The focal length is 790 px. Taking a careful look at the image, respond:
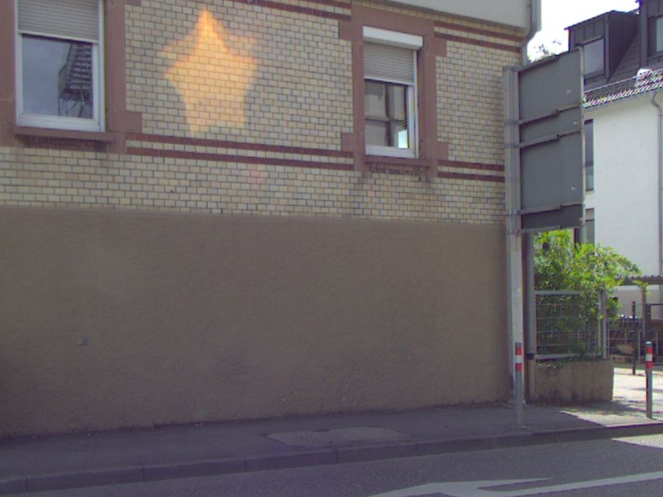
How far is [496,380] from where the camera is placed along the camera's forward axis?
11.5m

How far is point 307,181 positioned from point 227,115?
131 cm

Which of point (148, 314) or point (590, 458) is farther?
point (148, 314)

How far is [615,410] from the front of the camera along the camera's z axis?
1040 cm

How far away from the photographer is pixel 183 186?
30.0 ft

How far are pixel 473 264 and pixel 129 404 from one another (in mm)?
5320

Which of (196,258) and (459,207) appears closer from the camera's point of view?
(196,258)

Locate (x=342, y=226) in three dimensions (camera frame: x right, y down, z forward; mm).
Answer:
(125, -263, 10242)

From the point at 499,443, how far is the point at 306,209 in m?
3.56

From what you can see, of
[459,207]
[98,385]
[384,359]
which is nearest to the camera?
[98,385]

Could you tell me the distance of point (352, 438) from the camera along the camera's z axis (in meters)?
7.97

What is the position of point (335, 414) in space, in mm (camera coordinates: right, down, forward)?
(40, 1867, 9177)

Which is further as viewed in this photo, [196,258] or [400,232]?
[400,232]

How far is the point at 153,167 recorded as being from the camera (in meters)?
8.95

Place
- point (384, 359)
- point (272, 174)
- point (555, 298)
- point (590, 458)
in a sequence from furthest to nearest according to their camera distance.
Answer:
point (555, 298) → point (384, 359) → point (272, 174) → point (590, 458)

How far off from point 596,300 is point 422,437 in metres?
5.69

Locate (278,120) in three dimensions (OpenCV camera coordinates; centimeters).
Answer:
(-67, -151, 989)

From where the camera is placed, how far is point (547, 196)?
36.1 feet

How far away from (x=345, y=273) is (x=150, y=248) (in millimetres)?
2663

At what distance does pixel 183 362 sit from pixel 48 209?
223 centimetres

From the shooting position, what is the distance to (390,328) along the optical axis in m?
10.6

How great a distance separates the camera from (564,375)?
484 inches

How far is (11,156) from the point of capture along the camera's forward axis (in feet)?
26.7
